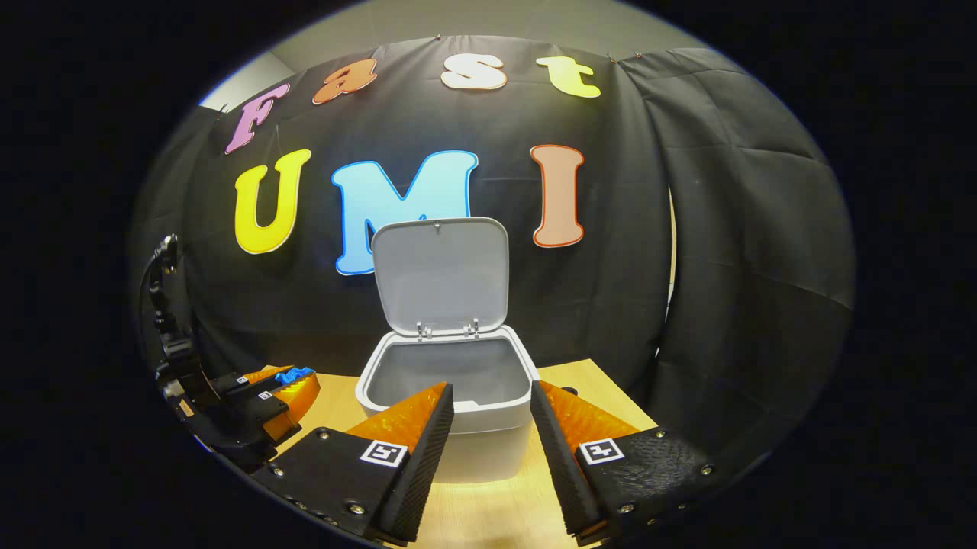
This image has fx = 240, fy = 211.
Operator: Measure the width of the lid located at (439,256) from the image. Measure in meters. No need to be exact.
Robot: approximately 0.19 m
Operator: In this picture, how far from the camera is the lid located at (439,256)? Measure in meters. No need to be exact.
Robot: approximately 0.33 m
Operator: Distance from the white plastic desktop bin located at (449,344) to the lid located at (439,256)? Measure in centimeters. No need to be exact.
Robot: approximately 16 cm
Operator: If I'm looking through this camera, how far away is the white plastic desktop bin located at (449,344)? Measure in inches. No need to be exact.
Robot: approximately 15 in
